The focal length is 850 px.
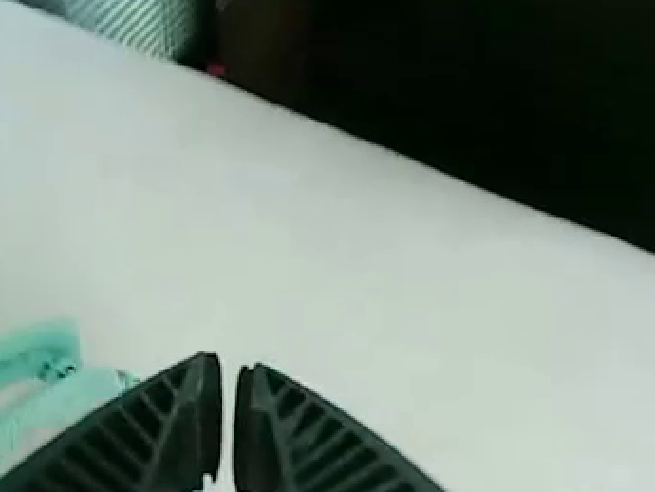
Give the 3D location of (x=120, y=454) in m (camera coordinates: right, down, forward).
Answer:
(-0.026, 0.026, 0.107)

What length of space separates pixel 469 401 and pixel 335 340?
68mm

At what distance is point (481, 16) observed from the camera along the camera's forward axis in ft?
2.009

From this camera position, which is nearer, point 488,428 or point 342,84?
point 488,428

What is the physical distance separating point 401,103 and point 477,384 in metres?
0.319

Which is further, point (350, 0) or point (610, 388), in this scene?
point (350, 0)

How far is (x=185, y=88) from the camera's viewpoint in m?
0.492

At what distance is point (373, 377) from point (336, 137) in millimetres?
146

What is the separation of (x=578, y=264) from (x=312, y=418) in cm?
34.9

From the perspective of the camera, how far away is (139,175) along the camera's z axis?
0.455 metres

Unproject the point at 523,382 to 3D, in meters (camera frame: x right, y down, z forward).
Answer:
(0.091, 0.064, 0.407)

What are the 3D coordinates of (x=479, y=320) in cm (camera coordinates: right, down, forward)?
(7.4, 3.6, 42.3)

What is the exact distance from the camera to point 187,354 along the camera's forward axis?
1.309 ft

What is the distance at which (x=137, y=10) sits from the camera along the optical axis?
1.147 meters

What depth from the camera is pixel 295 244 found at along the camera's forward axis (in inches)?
17.27

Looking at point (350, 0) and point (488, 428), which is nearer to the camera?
point (488, 428)

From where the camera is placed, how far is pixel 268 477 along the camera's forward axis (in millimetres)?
119

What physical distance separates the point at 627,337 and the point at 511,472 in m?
0.095

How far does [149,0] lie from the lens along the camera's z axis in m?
1.160

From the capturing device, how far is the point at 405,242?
17.51 inches

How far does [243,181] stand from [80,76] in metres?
0.122
